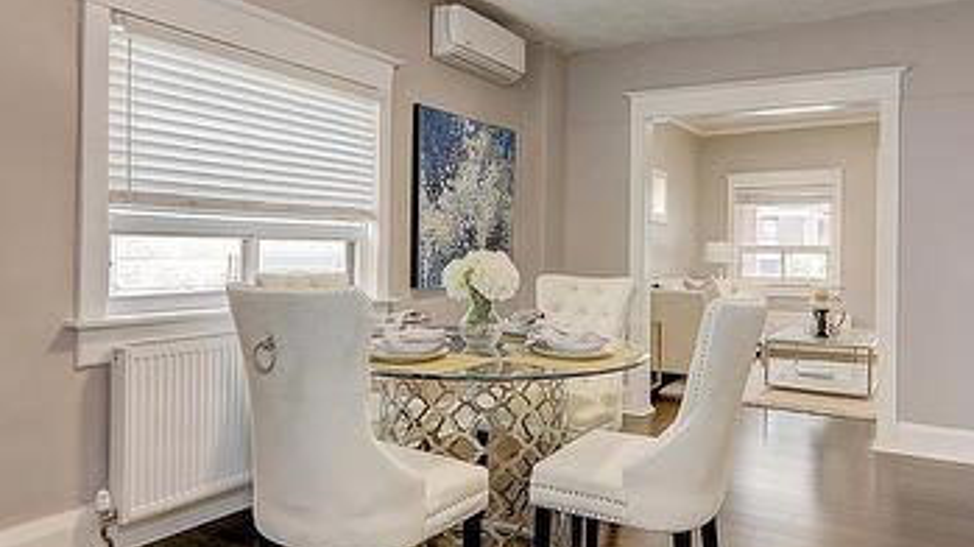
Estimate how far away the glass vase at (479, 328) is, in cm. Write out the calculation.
Edges: (480, 293), (480, 354)
Actual size ≈ 23.3 cm
Apparent size = 354 − 293 = 61 px
Focal length ≈ 730 px
Distance = focal length × actual size ÷ apparent size = 730 × 23.3 ÷ 61 = 278.8 cm
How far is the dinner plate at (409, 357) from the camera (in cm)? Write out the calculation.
Edges: (369, 357), (446, 355)
Actual size ≈ 25.1 cm
Apparent size = √((446 − 369)² + (357 − 355)²) = 77 px
Distance = focal length × actual size ÷ apparent size = 730 × 25.1 ÷ 77 = 238.0 cm
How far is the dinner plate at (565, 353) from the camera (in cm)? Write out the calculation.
Edges: (533, 353), (613, 355)
Actual size ≈ 26.9 cm
Apparent size = √((613 − 533)² + (355 − 353)²) = 80 px
Distance = focal length × actual size ÷ apparent size = 730 × 26.9 ÷ 80 = 245.5 cm
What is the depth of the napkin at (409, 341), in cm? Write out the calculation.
Edges: (371, 343), (447, 343)
Actual size ≈ 25.7 cm
Apparent size = 447 − 371 = 76 px
Distance = focal length × actual size ÷ apparent size = 730 × 25.7 ÷ 76 = 246.9 cm
